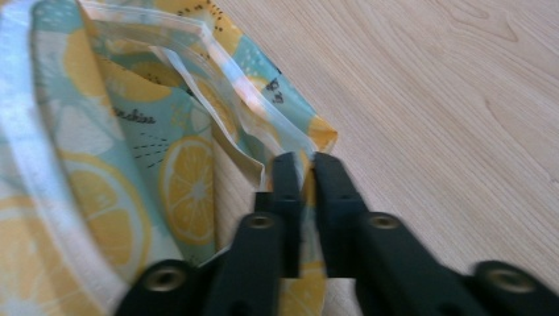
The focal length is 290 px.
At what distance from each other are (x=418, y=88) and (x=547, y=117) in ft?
0.25

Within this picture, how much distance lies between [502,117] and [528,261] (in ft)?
0.27

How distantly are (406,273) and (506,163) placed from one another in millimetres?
159

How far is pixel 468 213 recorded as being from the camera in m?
0.16

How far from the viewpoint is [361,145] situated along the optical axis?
0.583 ft

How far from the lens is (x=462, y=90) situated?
0.18 m

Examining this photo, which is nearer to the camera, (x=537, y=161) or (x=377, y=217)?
(x=377, y=217)

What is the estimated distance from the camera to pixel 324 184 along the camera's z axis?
85 mm

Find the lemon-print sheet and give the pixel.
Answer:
(164,173)

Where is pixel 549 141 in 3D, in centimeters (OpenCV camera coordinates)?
(15.9, -1.0, 16.7)

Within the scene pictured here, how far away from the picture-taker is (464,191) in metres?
0.16

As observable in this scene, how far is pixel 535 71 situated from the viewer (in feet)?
0.60

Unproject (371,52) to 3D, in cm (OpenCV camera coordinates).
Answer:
(6.4, -7.3, 19.8)

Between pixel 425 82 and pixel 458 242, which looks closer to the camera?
pixel 458 242

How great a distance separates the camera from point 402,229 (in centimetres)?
6.5

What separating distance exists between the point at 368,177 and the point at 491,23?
14.2cm

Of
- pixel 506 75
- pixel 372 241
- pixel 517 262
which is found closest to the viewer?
pixel 372 241

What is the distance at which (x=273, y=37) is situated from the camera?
210 millimetres
